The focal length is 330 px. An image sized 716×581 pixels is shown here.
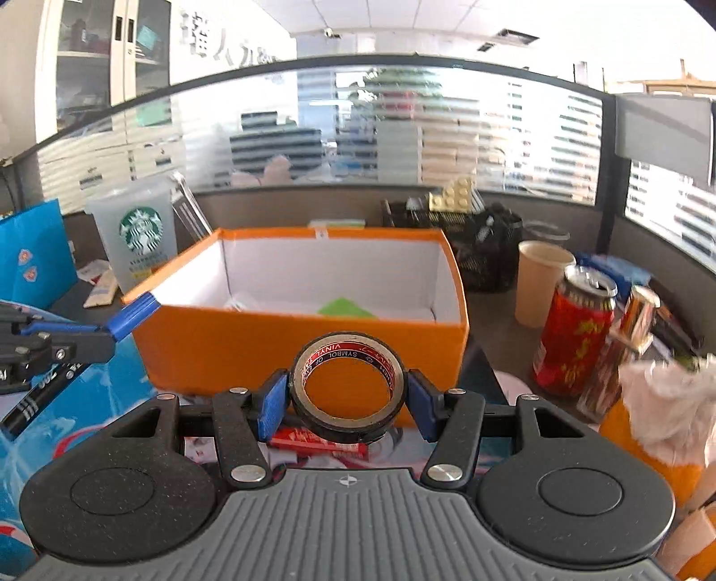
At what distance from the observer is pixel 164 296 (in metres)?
0.313

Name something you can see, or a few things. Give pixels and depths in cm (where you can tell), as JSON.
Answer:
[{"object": "orange box", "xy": [295, 344]}, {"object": "rigid tape roll", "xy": [348, 388], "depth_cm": 23.9}]

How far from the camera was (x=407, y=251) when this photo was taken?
15.22 inches

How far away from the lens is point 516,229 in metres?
0.419

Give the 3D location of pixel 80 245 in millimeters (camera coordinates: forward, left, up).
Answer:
(652, 677, 132)

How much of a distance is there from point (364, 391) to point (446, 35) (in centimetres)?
540.4

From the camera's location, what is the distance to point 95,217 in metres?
0.392

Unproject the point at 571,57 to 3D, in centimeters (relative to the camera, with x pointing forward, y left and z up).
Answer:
(324.5, -351.9, 371.2)

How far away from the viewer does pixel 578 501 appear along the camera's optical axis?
41mm

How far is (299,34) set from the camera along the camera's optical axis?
3.734m

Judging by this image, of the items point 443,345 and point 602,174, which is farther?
point 602,174

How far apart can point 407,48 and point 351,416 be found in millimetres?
5358

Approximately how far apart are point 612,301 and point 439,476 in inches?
10.35

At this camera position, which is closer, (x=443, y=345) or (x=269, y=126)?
(x=443, y=345)

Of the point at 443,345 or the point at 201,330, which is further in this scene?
the point at 201,330

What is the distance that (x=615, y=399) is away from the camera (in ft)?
0.711

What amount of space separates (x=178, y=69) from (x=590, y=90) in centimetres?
160.9

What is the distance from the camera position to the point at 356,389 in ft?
0.782
